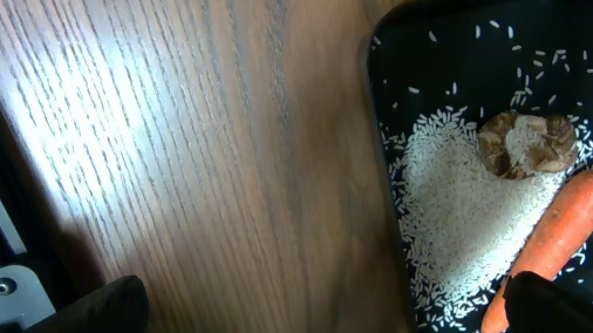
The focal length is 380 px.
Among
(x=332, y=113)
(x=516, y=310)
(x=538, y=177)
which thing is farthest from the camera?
(x=538, y=177)

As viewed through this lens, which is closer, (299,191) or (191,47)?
(191,47)

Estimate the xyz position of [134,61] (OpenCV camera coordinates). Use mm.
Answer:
(-81, -53, 197)

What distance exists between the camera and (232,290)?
0.793ft

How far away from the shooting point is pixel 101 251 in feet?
0.735

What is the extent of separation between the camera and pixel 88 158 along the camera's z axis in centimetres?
20.8

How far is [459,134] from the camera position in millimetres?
225

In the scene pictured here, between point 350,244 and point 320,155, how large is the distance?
0.063 m

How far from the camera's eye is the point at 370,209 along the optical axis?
0.238 metres

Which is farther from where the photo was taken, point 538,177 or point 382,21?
point 538,177

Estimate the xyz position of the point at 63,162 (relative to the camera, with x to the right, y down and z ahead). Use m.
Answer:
(-0.121, -0.002, 0.207)

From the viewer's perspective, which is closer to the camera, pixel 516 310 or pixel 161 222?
pixel 516 310

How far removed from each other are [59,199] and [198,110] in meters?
0.088

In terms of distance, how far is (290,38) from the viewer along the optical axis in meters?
0.202

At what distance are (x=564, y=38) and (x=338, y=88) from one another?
5.69 inches

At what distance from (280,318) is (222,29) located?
18.0 centimetres

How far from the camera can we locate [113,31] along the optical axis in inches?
7.56

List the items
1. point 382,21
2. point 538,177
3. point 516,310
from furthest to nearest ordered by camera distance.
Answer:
point 538,177 → point 382,21 → point 516,310

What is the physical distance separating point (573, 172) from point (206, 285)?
0.253 meters

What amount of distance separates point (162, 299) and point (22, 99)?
132 millimetres

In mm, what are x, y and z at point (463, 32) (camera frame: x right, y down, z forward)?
(96, -77, 209)

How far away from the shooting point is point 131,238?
0.224 meters

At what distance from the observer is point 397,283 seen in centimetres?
25.7
